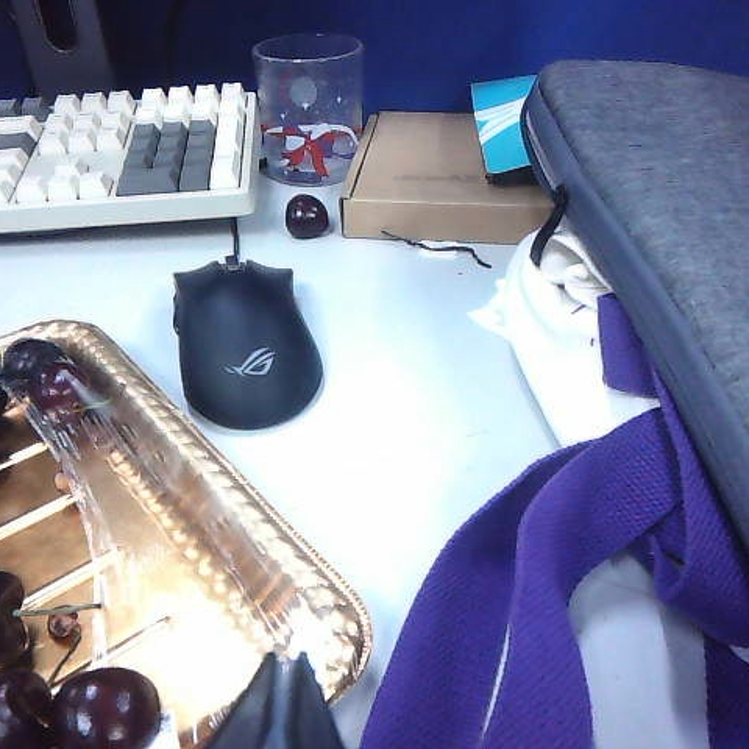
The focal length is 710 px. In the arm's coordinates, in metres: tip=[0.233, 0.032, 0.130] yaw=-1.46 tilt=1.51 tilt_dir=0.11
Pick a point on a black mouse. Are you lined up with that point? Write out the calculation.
Black mouse: at (245, 340)
Where the gripper would land if lowered vertically: below the picture
Error right in the picture ≈ -0.045 m
Error up in the picture ≈ 0.209 m
Picture right, in the arm's axes = (cos(yaw), sin(yaw)) = (cos(-1.46), sin(-1.46)) = (0.111, -0.994)
Picture up, in the arm's axes = (-sin(yaw), cos(yaw)) = (0.994, 0.111)
Move = error right × picture right + error up × picture up = -0.045 × (0.111, -0.994) + 0.209 × (0.994, 0.111) = (0.203, 0.068) m
Goal = tip + move = (0.233, 0.032) + (0.203, 0.068) = (0.436, 0.100) m
Distance to move = √(0.203² + 0.068²) = 0.214 m
Lined up (within 0.02 m)? 0.214 ≥ 0.02, so no
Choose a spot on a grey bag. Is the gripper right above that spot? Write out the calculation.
Grey bag: at (717, 312)
Where the gripper would land if lowered vertically: below the picture
Error right in the picture ≈ 0.119 m
Error up in the picture ≈ 0.139 m
Picture right, in the arm's axes = (cos(yaw), sin(yaw)) = (cos(-1.46), sin(-1.46)) = (0.111, -0.994)
Picture up, in the arm's axes = (-sin(yaw), cos(yaw)) = (0.994, 0.111)
Move = error right × picture right + error up × picture up = 0.119 × (0.111, -0.994) + 0.139 × (0.994, 0.111) = (0.151, -0.103) m
Goal = tip + move = (0.233, 0.032) + (0.151, -0.103) = (0.384, -0.071) m
Distance to move = √(0.151² + (-0.103)²) = 0.183 m
Lined up (within 0.02 m)? 0.183 ≥ 0.02, so no
